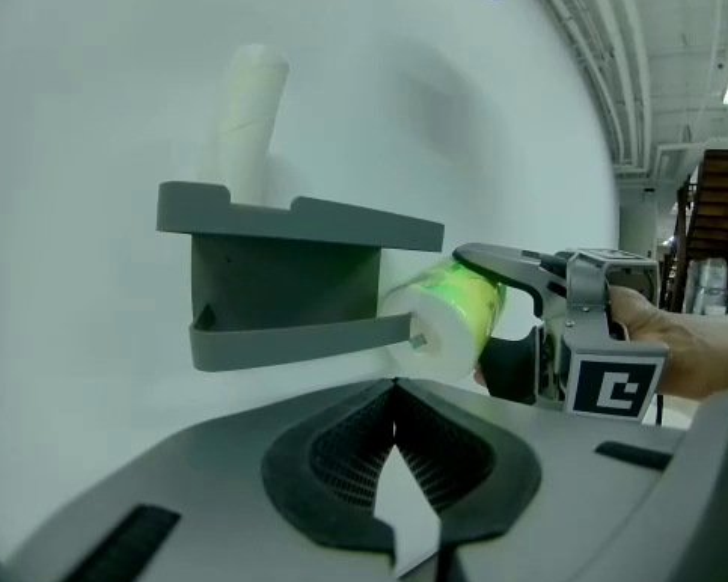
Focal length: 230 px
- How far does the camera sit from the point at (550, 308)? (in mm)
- about 138 millimeters
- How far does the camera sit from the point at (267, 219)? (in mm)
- about 93 millimeters
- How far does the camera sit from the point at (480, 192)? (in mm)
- about 288 millimeters
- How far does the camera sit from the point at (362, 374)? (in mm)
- about 249 millimeters
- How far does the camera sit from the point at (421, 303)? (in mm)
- about 166 millimeters
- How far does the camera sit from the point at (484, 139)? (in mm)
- about 275 millimeters
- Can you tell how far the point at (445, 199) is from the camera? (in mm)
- about 258 millimeters
